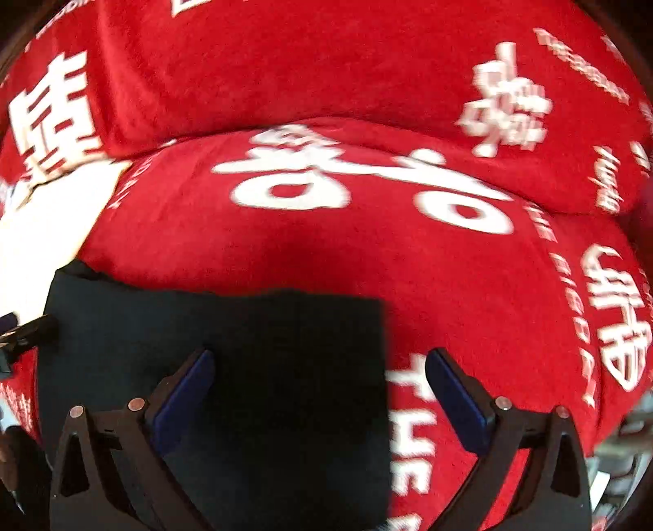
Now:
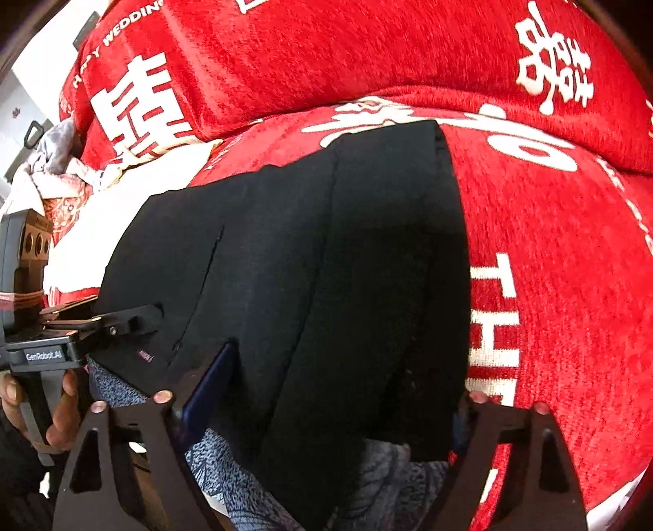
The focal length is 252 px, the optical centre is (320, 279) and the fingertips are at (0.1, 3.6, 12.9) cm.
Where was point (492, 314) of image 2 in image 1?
[408, 413]
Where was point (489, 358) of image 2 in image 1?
[406, 448]
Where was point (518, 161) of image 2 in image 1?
[449, 228]
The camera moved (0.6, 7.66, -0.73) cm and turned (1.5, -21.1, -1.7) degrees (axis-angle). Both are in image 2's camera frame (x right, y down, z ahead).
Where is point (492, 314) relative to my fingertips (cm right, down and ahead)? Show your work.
Same point in image 1: (408, 413)
Lens distortion: too large to triangulate
Depth by eye ≈ 12.0 cm
Right of the camera ≈ 10.0 cm
Down from the camera ≈ 2.0 cm
From the fingertips = (right, down, depth) − fingertips = (10.0, 2.0, 12.0) − (0.1, 3.6, 12.9) = (9.9, -1.6, -0.9) cm
If I closed now, would that point be between the fingertips? no
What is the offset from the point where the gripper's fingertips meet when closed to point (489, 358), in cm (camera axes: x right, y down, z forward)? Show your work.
Same point in image 1: (406, 448)
Lens distortion: too large to triangulate
Depth by eye ≈ 11.0 cm
Right of the camera ≈ 9.2 cm
Down from the camera ≈ 4.3 cm
From the fingertips = (right, down, depth) − fingertips = (9.2, 4.3, 11.0) − (0.1, 3.6, 12.9) = (9.1, 0.7, -1.9) cm
If I closed now, would that point be between the fingertips? no
